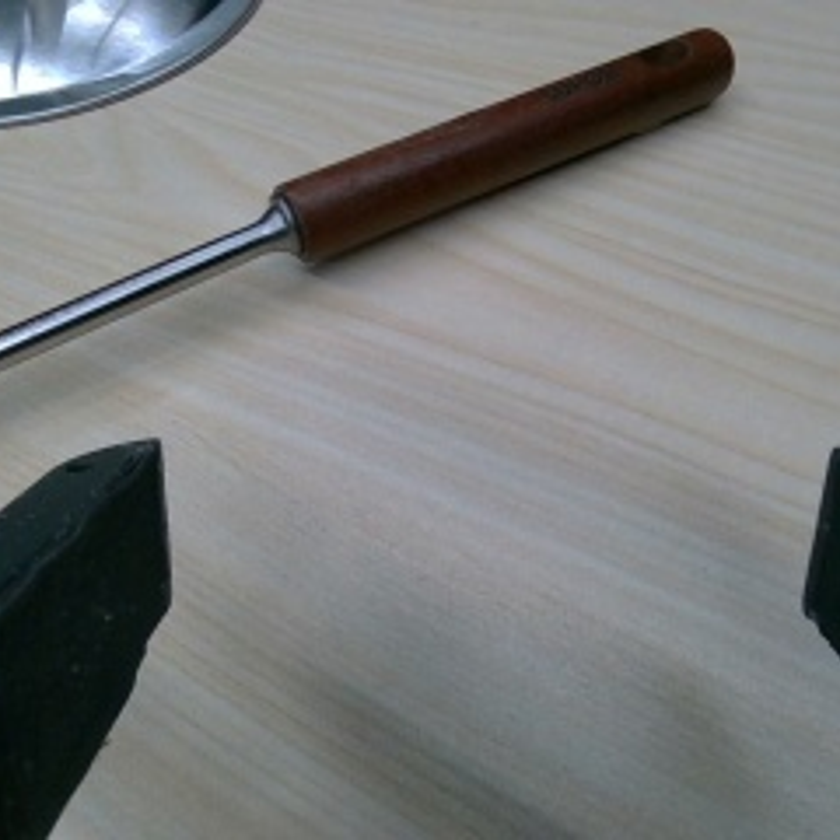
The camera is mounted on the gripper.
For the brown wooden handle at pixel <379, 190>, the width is 1.7 centimeters.
